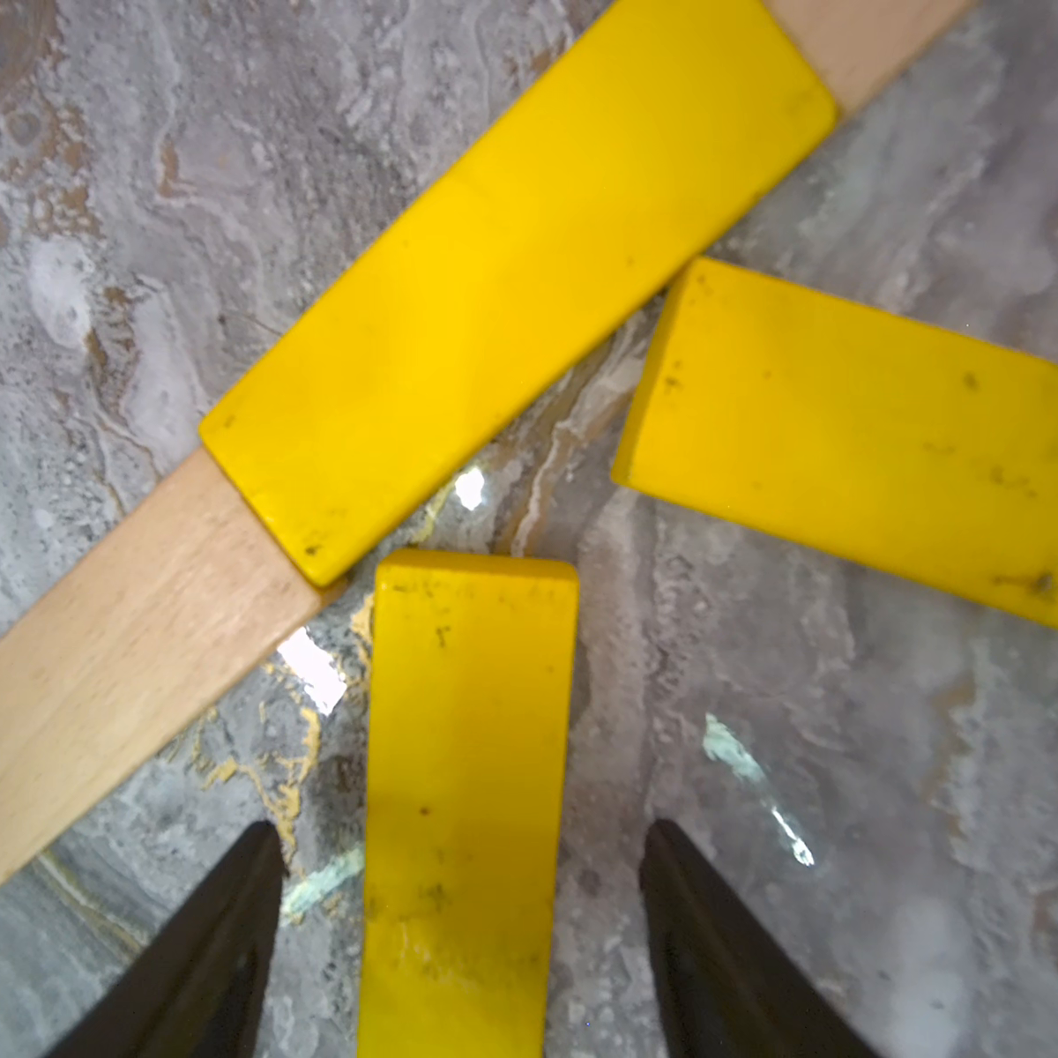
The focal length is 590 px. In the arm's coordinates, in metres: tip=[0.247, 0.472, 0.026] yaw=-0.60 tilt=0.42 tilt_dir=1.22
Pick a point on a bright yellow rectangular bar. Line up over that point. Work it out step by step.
Bright yellow rectangular bar: at (1056, 494)
Going straight down, the gripper lands at: (457, 857)
Error right in the image ≈ 0.076 m
Error up in the image ≈ 0.055 m
Image right, in the arm's axes = (cos(yaw), sin(yaw)) = (cos(-0.60), sin(-0.60)) = (0.825, -0.565)
Image up, in the arm's axes = (-sin(yaw), cos(yaw)) = (0.565, 0.825)
Move = error right · image right + error up · image up = 0.076 · (0.825, -0.565) + 0.055 · (0.565, 0.825) = (0.094, 0.002) m
New position = tip + move = (0.247, 0.472) + (0.094, 0.002) = (0.341, 0.474) m
Length of the move = √(0.094² + 0.002²) = 0.094 m
Lined up already (within 0.02 m)? 0.094 ≥ 0.02, so no
